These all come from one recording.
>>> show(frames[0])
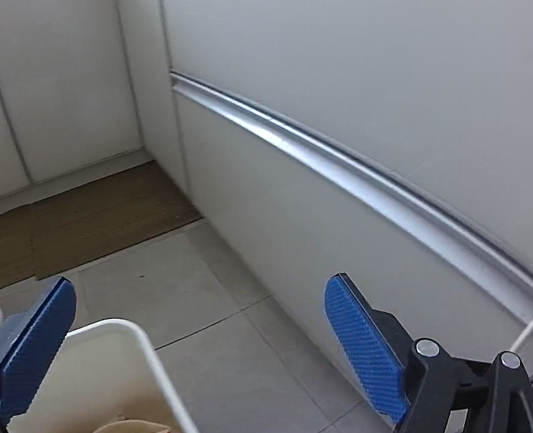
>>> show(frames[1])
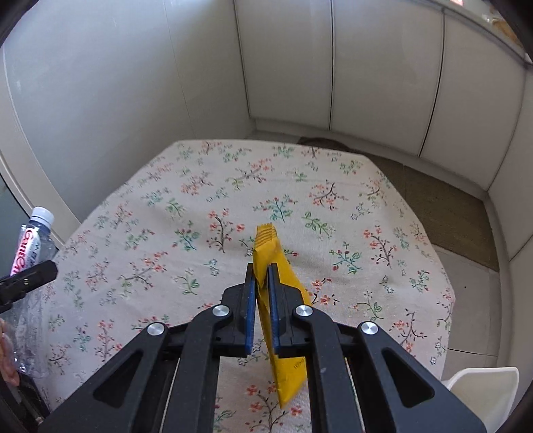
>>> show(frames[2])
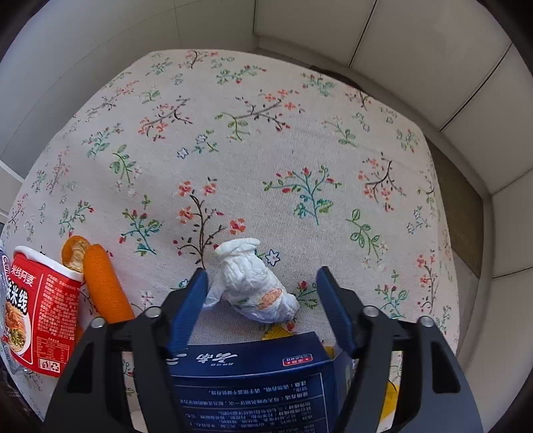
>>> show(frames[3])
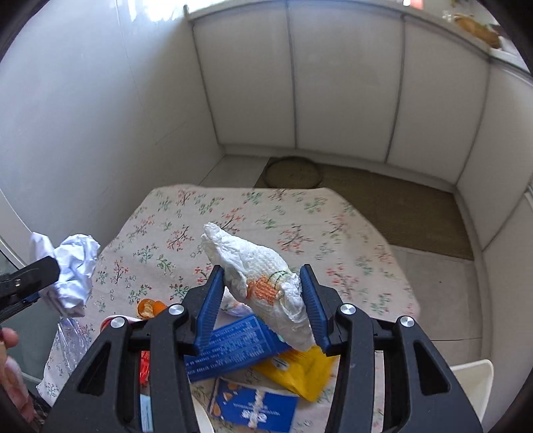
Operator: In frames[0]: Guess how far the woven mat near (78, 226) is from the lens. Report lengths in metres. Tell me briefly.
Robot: Depth: 0.839 metres.
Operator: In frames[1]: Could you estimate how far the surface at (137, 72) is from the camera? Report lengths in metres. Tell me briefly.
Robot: Approximately 0.398 metres.
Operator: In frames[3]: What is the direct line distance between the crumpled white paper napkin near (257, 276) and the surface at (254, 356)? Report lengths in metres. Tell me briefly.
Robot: About 0.137 metres, straight-line.
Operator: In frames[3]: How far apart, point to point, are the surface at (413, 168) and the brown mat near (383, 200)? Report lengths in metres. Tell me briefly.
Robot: 0.225 metres or so.
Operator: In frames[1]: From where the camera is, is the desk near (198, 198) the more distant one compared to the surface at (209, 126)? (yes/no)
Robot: No
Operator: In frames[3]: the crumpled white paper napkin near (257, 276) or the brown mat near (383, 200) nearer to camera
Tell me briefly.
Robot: the crumpled white paper napkin
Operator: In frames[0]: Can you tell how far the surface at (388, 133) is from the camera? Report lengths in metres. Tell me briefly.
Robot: 0.255 metres from the camera.
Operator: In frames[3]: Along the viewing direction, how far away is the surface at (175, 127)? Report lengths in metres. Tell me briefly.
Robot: It's 0.685 metres away.
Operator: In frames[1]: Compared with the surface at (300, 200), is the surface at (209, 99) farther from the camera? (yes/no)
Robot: Yes
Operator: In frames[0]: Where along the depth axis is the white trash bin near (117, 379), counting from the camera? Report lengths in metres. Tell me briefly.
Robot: It's about 0.361 metres away.
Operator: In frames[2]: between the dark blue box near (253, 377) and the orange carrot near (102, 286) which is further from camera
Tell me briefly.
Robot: The orange carrot, it's more distant.
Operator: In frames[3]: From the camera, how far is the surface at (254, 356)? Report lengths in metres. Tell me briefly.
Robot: The depth is 0.182 metres.
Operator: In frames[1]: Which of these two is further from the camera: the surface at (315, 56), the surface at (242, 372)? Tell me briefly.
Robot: I'd go with the surface at (315, 56).
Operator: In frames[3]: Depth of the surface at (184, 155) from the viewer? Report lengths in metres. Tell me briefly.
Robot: Approximately 0.776 metres.
